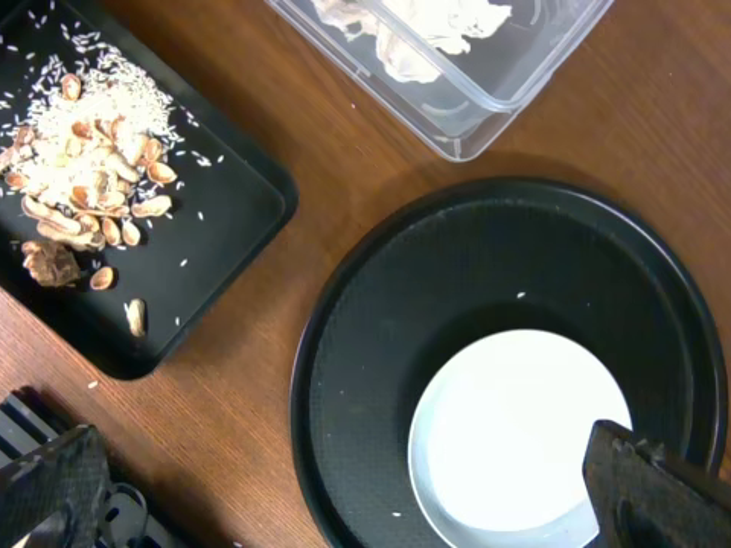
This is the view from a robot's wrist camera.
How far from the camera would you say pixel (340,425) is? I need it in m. 0.387 m
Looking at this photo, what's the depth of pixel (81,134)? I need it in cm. 36.0 cm
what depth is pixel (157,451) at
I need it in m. 0.366 m
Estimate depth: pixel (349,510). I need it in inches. 15.2 in
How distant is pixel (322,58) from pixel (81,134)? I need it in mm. 193 mm
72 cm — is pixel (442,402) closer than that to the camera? Yep
